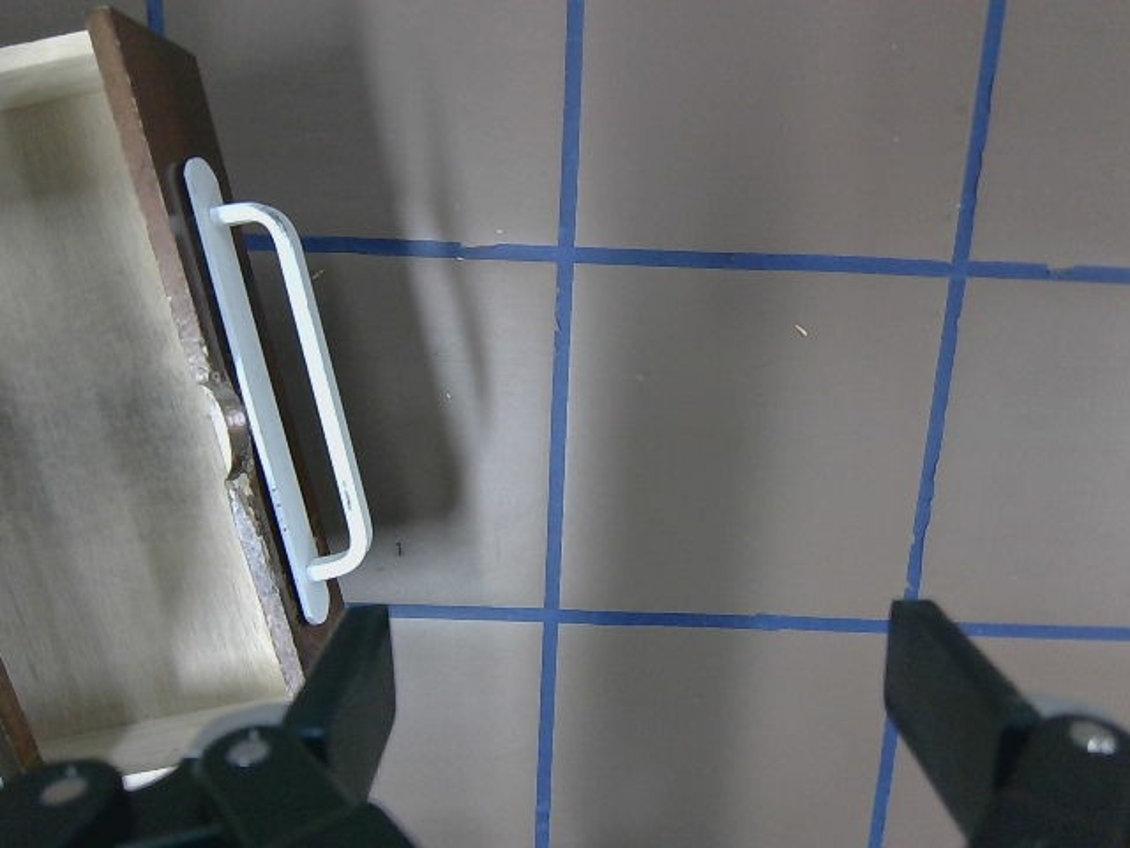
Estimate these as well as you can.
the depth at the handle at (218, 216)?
355 mm or so.
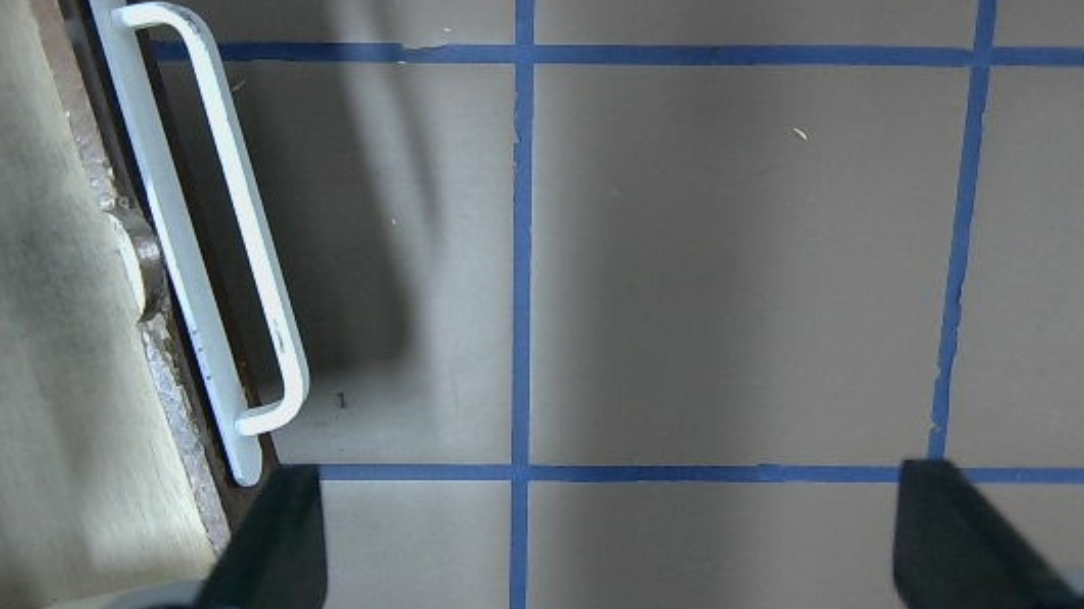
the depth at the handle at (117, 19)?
356 mm or so.
